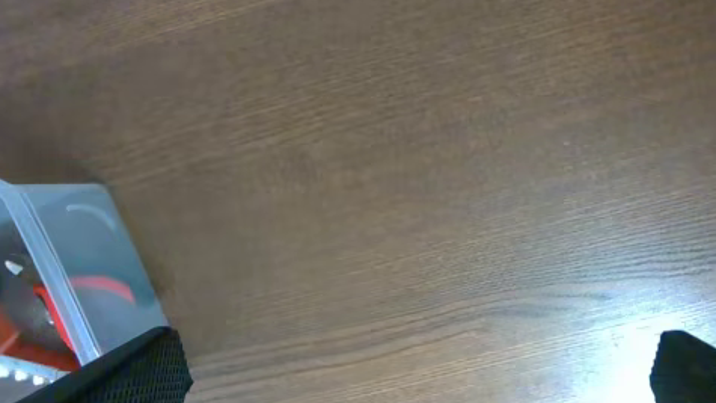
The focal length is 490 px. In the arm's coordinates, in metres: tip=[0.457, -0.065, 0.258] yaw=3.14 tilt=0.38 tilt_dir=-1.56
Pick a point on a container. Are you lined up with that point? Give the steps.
Container: at (48, 228)
Spot straight below the gripper: (419, 202)
Error right in the image ≈ -0.214 m
Error up in the image ≈ -0.006 m
Image right, in the arm's axes = (cos(yaw), sin(yaw)) = (cos(3.14), sin(3.14)) = (-1.000, 0.002)
Image up, in the arm's axes = (-sin(yaw), cos(yaw)) = (-0.002, -1.000)
Move = error right × image right + error up × image up = -0.214 × (-1.000, 0.002) + (-0.006) × (-0.002, -1.000) = (0.214, 0.006) m
Goal = tip + move = (0.457, -0.065) + (0.214, 0.006) = (0.671, -0.059) m
Length of the move = √(0.214² + 0.006²) = 0.214 m
Lined up (within 0.02 m)? 0.214 ≥ 0.02, so no
